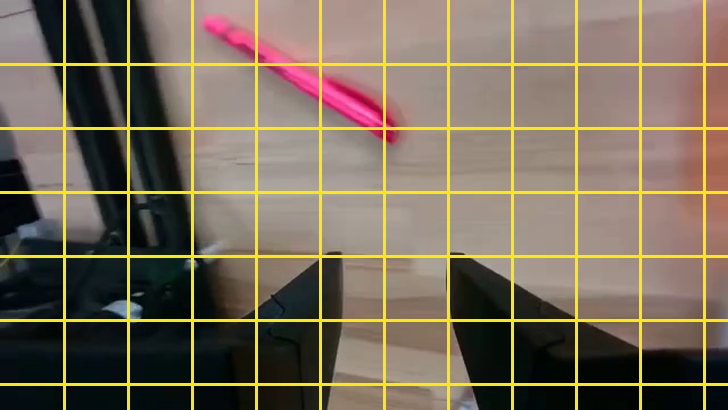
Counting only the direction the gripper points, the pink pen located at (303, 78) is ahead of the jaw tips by 4.9 in.
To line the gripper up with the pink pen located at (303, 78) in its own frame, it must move 2.1 in up.
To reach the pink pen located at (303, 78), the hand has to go left.
